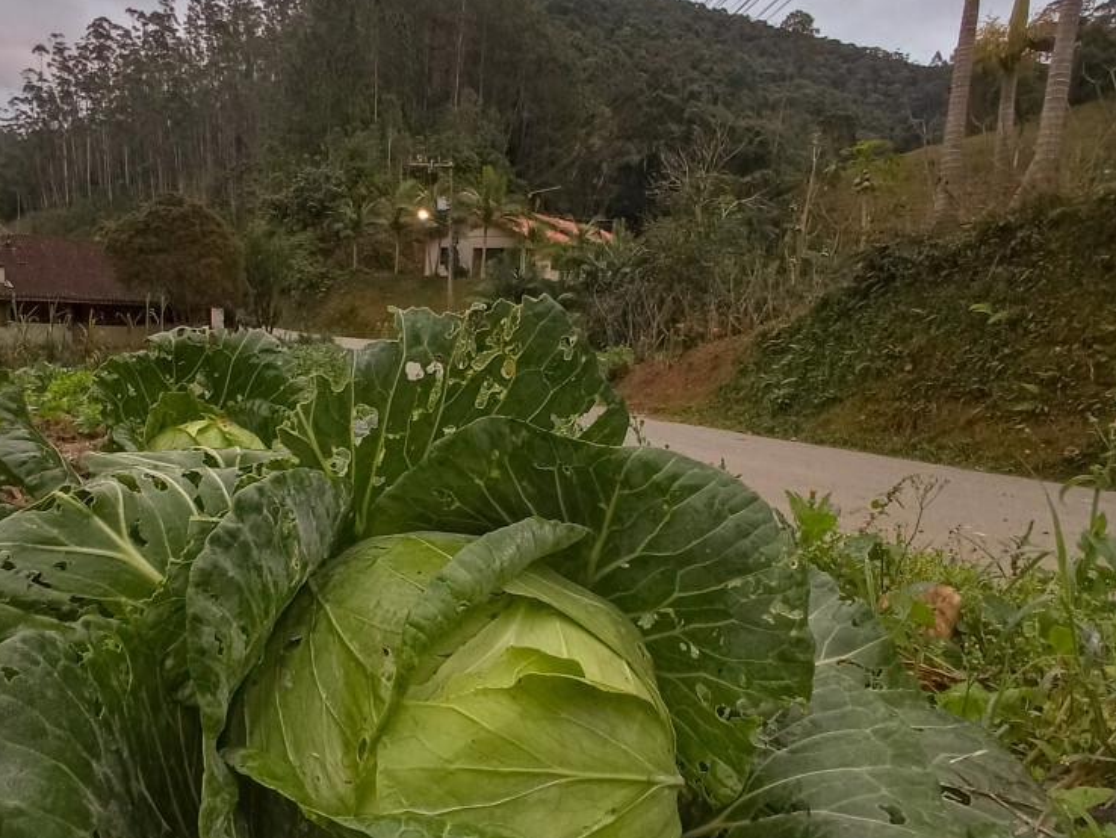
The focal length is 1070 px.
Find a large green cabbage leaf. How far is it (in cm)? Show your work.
Pixel: (449, 392)
Opposite edges: (280, 439), (595, 356)
Size in the image = √((595 − 280)² + (439 − 356)²) = 326 px
Physical size ≈ 23.0 cm
Depth = focal length × physical size ÷ size in the image = 1070 × 23.0 ÷ 326 = 75.5 cm
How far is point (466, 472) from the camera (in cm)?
73.6
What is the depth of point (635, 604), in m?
0.74
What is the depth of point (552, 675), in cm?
71.4
